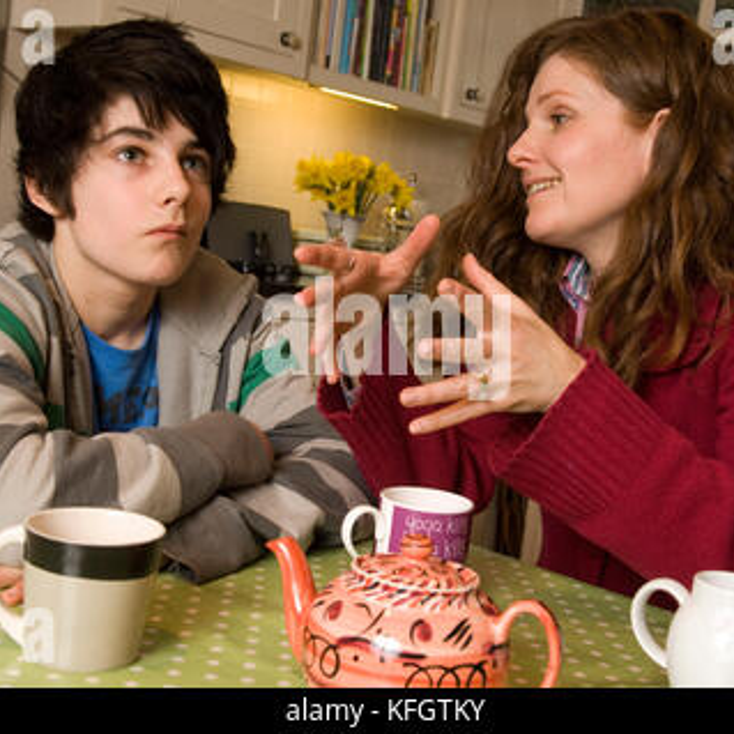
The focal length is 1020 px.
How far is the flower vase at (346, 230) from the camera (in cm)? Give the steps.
Edge pixels: (323, 213), (363, 222)
Physical size ≈ 13.1 cm
Size in pixels = sqrt((363 - 323)^2 + (222 - 213)^2) = 41 px
Depth = focal length * physical size / size in pixels = 1020 * 13.1 / 41 = 325.9 cm
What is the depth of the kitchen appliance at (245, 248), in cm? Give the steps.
Edge pixels: (202, 242), (295, 242)
Physical size ≈ 27.3 cm
Size in pixels = 295 - 202 = 93 px
Depth = focal length * physical size / size in pixels = 1020 * 27.3 / 93 = 299.4 cm
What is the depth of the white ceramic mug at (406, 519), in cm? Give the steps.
Edge pixels: (342, 522), (470, 527)
Physical size ≈ 11.2 cm
Size in pixels = sqrt((470 - 342)^2 + (527 - 522)^2) = 128 px
Depth = focal length * physical size / size in pixels = 1020 * 11.2 / 128 = 89.2 cm
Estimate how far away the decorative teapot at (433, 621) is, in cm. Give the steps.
Edge pixels: (283, 610), (551, 612)
Physical size ≈ 16.5 cm
Size in pixels = sqrt((551 - 283)^2 + (612 - 610)^2) = 268 px
Depth = focal length * physical size / size in pixels = 1020 * 16.5 / 268 = 62.8 cm
